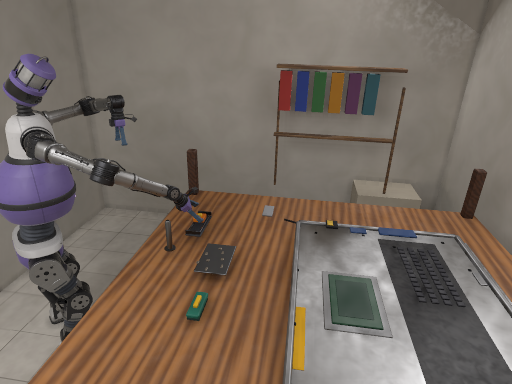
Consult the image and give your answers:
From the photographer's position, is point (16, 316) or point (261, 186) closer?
point (16, 316)

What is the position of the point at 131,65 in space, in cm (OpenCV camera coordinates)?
(-109.0, -110.8, 302.1)

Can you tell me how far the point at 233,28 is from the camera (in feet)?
9.130

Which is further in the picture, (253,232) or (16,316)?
(16,316)

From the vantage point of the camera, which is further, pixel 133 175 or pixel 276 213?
pixel 276 213

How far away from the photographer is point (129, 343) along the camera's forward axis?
3.753ft

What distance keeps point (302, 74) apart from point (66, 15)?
2.014m

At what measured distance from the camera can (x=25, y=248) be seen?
1.681 m

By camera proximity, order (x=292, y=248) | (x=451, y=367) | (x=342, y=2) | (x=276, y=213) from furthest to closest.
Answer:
(x=342, y=2) → (x=276, y=213) → (x=292, y=248) → (x=451, y=367)

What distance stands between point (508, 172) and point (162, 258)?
2042 mm

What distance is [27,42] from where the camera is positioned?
8.142ft

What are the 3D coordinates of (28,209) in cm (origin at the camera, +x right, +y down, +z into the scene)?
(-103.4, 8.0, 156.8)

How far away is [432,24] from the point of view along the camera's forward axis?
8.442 feet

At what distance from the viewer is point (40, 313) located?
2.252 m

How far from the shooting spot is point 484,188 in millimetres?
2315

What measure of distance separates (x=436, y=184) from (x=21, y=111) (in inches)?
120.43

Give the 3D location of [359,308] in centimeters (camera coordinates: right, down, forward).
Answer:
(36.7, 41.3, 122.3)

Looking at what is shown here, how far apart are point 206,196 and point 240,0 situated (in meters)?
1.610

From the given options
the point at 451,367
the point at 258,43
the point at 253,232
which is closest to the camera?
the point at 451,367

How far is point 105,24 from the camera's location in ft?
9.565

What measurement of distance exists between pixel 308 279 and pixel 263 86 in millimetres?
1992

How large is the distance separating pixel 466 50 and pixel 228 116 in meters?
1.936

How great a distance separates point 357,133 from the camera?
9.746 feet
